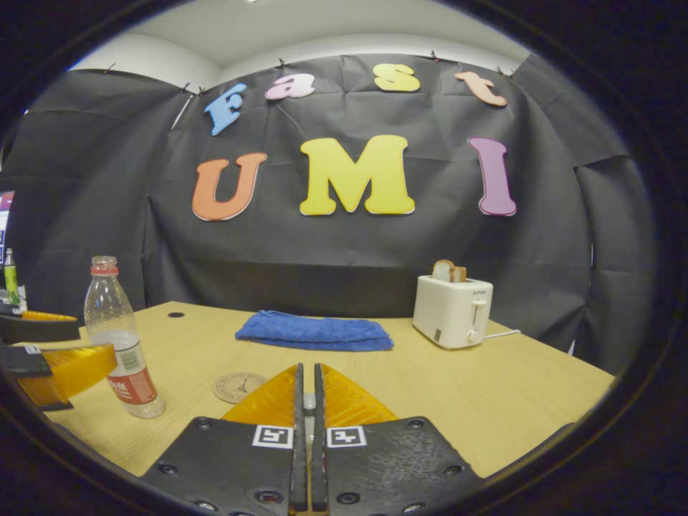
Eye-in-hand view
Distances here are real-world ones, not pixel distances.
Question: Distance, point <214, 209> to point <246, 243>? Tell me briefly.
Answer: Estimated: 22.0 cm.

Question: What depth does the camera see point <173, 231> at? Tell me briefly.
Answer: That's 74.2 cm.

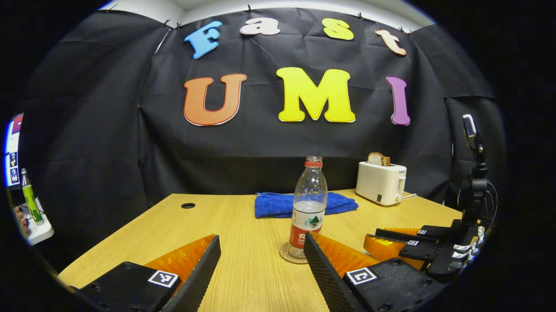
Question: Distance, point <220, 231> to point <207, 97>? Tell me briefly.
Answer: Estimated: 59.1 cm.

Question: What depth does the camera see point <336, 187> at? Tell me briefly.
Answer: That's 68.4 cm.

